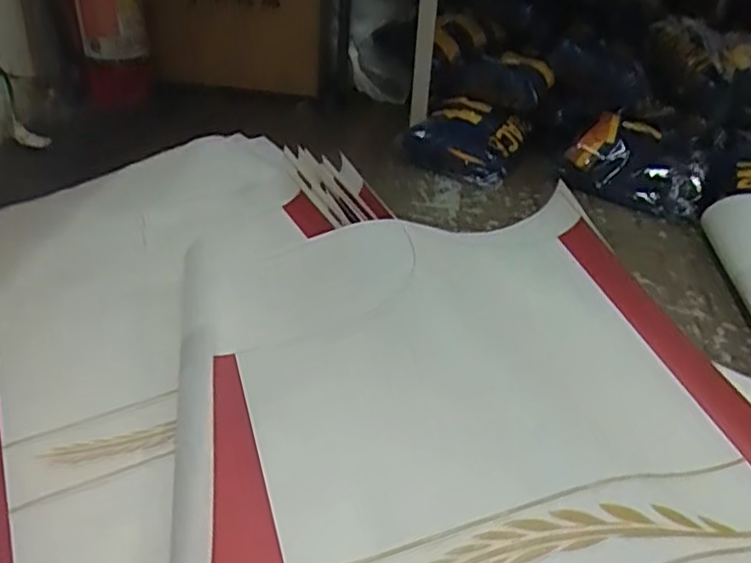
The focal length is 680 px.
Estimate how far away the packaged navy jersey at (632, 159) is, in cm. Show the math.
Endpoints: (565, 150), (703, 195)
True size ≈ 23.6 cm
Size in pixels = √((703 - 565)² + (195 - 150)²) = 145 px
Distance from the camera = focal length · true size / size in pixels = 680 · 23.6 / 145 = 110.7 cm
